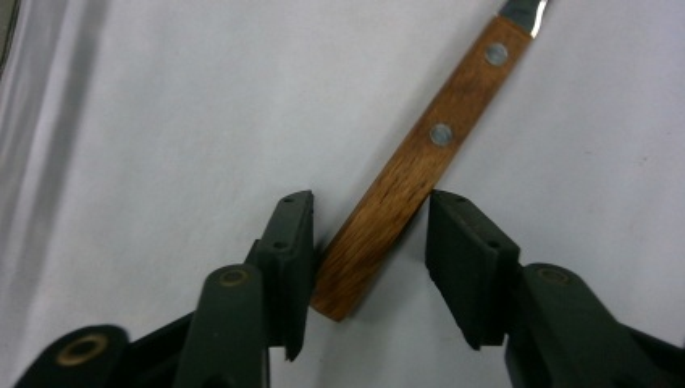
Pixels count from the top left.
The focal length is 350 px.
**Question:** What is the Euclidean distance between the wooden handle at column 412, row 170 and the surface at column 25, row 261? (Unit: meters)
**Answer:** about 0.123 metres

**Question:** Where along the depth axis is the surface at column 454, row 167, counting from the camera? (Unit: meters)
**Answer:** about 0.108 metres

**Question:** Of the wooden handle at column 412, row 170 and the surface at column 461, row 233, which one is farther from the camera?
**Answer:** the wooden handle at column 412, row 170

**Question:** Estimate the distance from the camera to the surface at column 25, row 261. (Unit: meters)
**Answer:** about 0.109 metres

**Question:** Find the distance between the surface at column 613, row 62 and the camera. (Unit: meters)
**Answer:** about 0.108 metres

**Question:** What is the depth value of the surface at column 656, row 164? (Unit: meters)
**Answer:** about 0.107 metres

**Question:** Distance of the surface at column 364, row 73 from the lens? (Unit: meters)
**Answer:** about 0.109 metres

